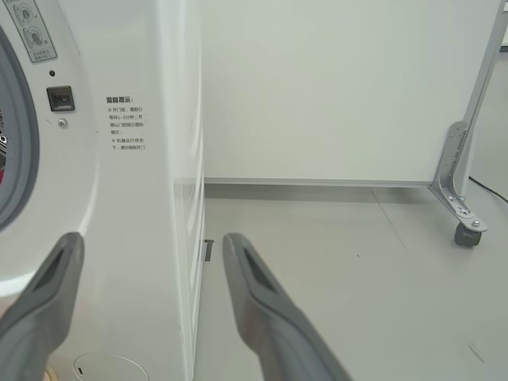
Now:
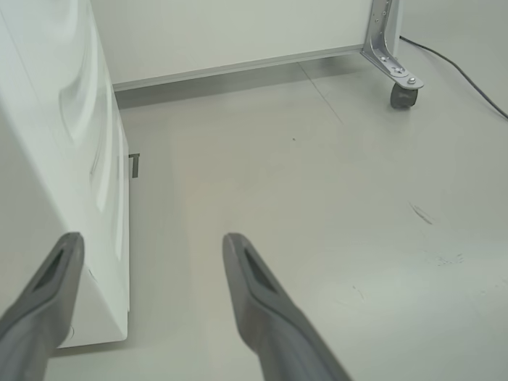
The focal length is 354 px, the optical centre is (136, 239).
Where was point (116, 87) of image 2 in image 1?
[206, 180]
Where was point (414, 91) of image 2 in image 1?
[478, 233]
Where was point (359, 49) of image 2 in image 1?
[428, 185]
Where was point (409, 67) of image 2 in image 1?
[475, 210]
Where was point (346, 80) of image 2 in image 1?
[412, 210]
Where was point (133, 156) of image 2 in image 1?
[208, 242]
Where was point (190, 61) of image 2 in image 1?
[272, 170]
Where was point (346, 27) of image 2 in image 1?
[416, 165]
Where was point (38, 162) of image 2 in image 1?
[179, 252]
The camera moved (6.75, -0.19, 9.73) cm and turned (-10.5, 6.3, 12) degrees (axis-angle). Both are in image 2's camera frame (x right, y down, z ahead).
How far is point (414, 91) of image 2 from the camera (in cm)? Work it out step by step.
Same point in image 1: (478, 233)
Lens distortion: too large to triangulate
Estimated depth ≈ 63.8 cm
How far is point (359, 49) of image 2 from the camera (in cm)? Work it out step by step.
Same point in image 1: (428, 185)
Lens distortion: too large to triangulate
Estimated depth ≈ 74.9 cm
